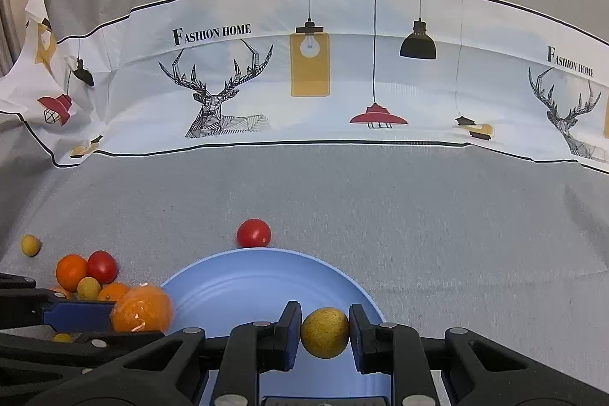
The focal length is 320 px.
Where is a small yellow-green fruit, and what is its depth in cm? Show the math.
Location: (324, 329)
Endpoints: (324, 307), (324, 358)
Apparent size = 358 - 307 = 51 px
Physical size: about 2.2 cm
Depth = focal length * physical size / apparent size = 320 * 2.2 / 51 = 13.8 cm
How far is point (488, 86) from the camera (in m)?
0.448
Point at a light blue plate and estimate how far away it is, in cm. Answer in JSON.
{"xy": [223, 291], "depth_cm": 25.5}
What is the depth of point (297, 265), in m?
0.259
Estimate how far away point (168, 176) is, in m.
0.361
